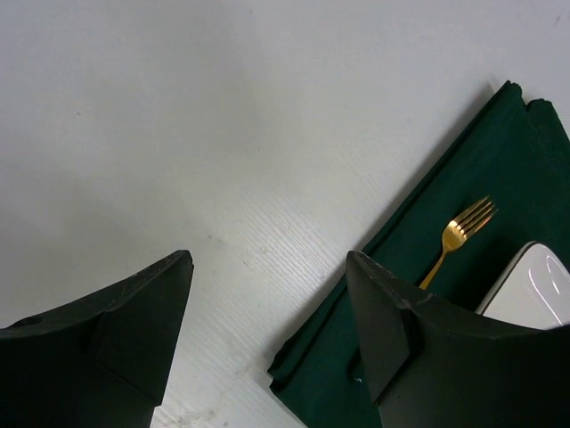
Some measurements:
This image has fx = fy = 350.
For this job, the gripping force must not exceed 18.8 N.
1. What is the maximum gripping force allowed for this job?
The maximum gripping force allowed is 18.8 N.
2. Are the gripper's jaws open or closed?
The gripper is open.
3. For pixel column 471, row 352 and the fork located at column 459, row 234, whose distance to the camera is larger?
Looks like the fork located at column 459, row 234.
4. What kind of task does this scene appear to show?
Arranging a table setting
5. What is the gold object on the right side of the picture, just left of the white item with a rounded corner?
A fork
